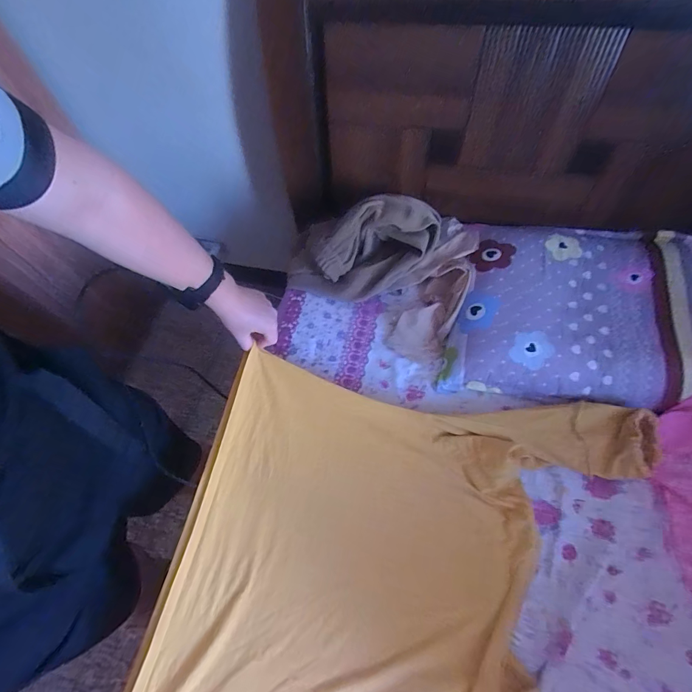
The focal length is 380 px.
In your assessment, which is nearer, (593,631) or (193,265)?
(193,265)

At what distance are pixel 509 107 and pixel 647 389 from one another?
2.057 feet

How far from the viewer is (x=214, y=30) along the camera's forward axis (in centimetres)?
94.2

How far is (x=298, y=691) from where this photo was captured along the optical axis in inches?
20.75

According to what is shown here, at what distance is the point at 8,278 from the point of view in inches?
24.77

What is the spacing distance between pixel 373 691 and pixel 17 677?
46.2cm

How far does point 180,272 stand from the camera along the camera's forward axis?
0.490 meters

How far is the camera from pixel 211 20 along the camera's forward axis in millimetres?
928

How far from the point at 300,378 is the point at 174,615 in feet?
1.283

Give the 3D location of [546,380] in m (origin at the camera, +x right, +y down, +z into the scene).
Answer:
(0.385, 0.066, 0.723)

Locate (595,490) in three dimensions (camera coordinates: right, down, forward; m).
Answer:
(0.431, 0.250, 0.652)

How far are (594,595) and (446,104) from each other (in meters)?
0.957

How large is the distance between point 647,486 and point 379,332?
56.1cm

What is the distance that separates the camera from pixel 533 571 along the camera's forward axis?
614 mm

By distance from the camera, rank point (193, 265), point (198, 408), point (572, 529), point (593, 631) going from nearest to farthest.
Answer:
point (193, 265) → point (593, 631) → point (572, 529) → point (198, 408)

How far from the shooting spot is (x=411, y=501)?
0.674 m

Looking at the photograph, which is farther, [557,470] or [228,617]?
[557,470]

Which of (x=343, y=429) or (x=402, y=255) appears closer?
(x=343, y=429)

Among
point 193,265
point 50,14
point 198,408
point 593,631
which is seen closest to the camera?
point 193,265

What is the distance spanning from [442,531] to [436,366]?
315 millimetres

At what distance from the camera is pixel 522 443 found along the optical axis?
70.1 cm

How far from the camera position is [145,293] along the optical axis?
0.698 meters

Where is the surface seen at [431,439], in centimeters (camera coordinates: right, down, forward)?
(16.1, 17.7, 71.1)
